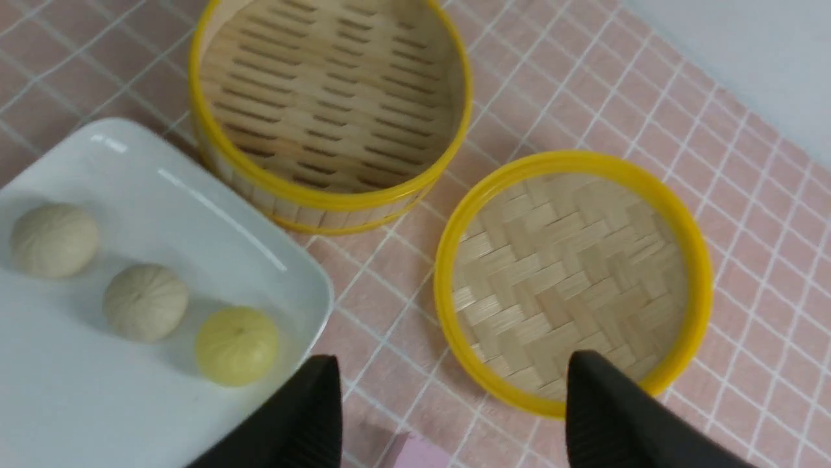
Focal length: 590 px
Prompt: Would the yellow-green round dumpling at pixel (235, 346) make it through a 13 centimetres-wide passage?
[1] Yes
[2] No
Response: [1] Yes

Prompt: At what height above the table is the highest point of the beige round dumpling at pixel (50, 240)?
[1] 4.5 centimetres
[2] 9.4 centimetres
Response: [1] 4.5 centimetres

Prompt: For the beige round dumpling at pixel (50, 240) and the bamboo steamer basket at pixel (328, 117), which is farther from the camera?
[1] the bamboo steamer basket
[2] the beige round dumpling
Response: [1] the bamboo steamer basket

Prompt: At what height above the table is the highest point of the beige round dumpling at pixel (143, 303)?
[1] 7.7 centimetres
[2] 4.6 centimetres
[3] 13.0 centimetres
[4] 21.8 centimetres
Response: [2] 4.6 centimetres

